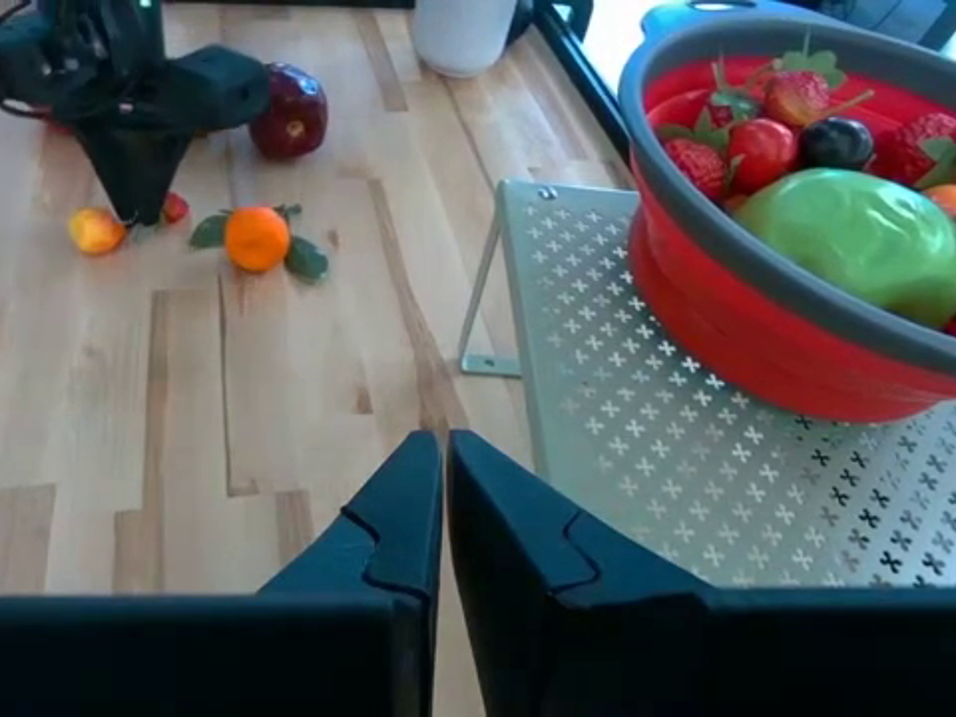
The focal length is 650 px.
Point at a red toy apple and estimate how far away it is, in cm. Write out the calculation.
Pixel: (289, 128)
Edges: (278, 157), (304, 73)
Span in the image = √((304 - 278)² + (157 - 73)²) = 88 px
Real span ≈ 6.5 cm
Depth = focal length × real span / span in the image = 650 × 6.5 / 88 = 48.0 cm
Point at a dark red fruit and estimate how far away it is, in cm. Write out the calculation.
Pixel: (763, 140)
Edges: (732, 159), (797, 150)
Span in the image = √((797 - 732)² + (159 - 150)²) = 66 px
Real span ≈ 2.5 cm
Depth = focal length × real span / span in the image = 650 × 2.5 / 66 = 24.6 cm
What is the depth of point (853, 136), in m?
0.24
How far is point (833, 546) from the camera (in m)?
0.21
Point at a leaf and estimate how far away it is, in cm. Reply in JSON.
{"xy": [307, 259], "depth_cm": 45.1}
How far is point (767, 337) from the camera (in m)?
0.21
